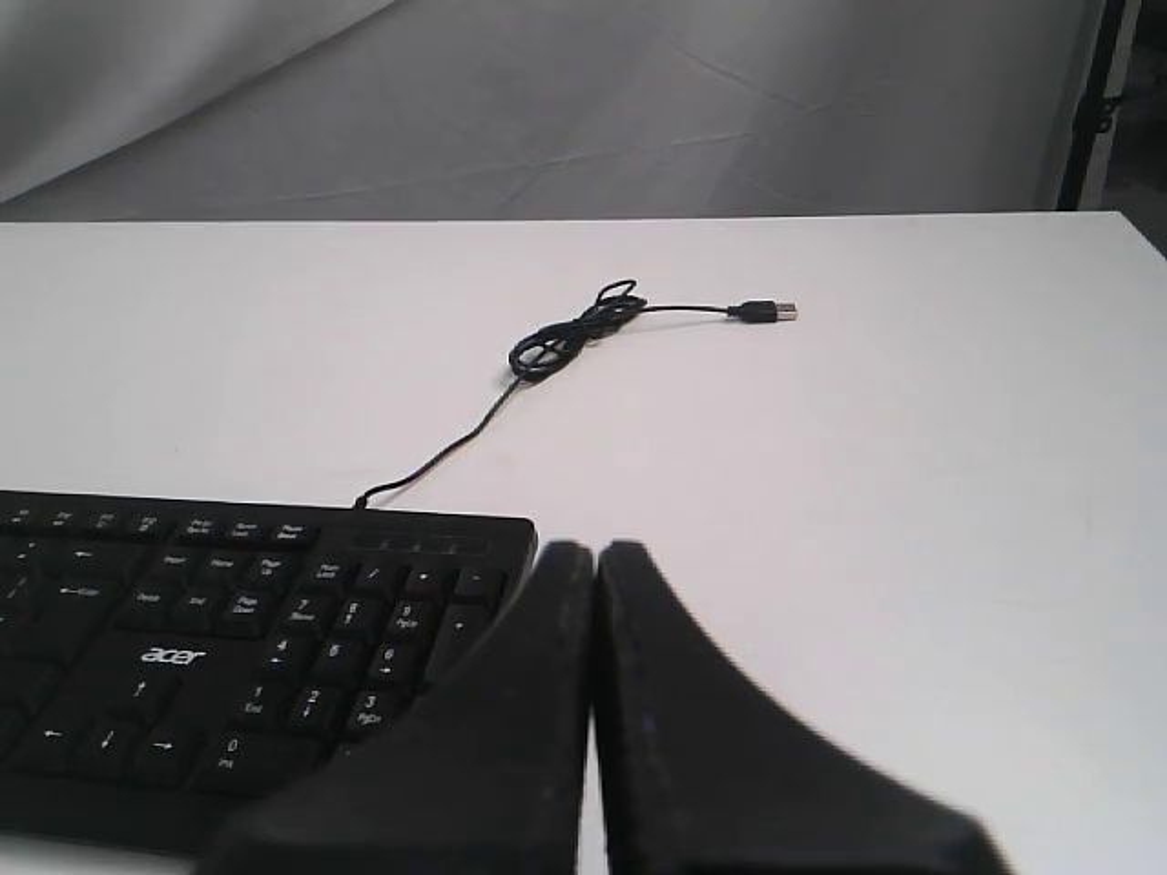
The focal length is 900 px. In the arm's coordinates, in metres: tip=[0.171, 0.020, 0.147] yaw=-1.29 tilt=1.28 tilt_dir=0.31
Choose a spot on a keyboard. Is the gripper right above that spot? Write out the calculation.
Keyboard: pixel (239, 658)
Where the gripper would land: below the picture
Gap right in the picture ≈ -0.122 m
Gap up in the picture ≈ 0.112 m
Picture right, in the arm's axes = (cos(yaw), sin(yaw)) = (cos(-1.29), sin(-1.29)) = (0.277, -0.961)
Picture up, in the arm's axes = (-sin(yaw), cos(yaw)) = (0.961, 0.277)
Move = gap right × picture right + gap up × picture up = -0.122 × (0.277, -0.961) + 0.112 × (0.961, 0.277) = (0.074, 0.148) m
Target = tip + move = (0.171, 0.020) + (0.074, 0.148) = (0.245, 0.168) m
Distance to move = √(0.074² + 0.148²) = 0.165 m
Lined up (within 0.02 m)? 0.165 ≥ 0.02, so no
